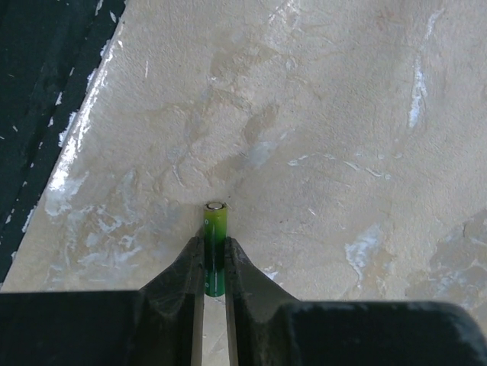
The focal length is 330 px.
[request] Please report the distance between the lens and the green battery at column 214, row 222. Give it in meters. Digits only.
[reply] 0.145
